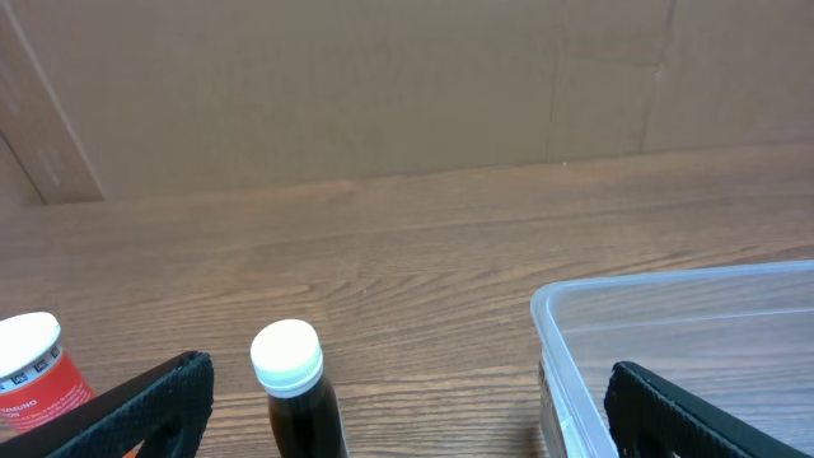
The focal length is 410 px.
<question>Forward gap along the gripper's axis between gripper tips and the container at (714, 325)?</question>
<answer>That'd be 118 millimetres.</answer>
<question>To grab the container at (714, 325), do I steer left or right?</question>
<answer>Right, no doubt.</answer>
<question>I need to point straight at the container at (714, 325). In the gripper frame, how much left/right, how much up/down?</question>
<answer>Shift 177 millimetres to the right and 81 millimetres down.</answer>
